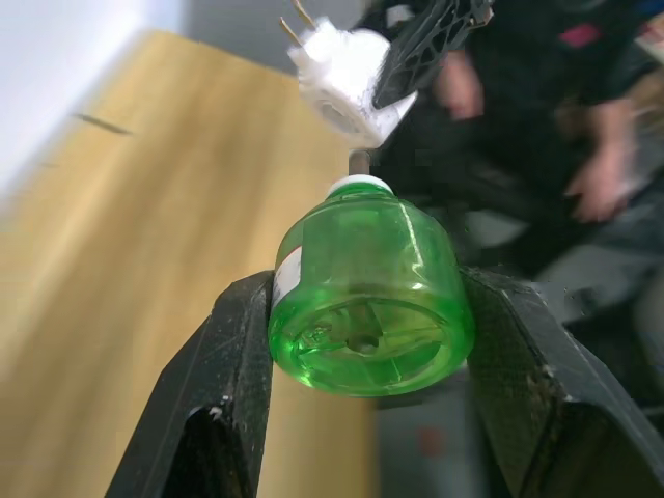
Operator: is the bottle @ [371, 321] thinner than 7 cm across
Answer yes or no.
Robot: yes
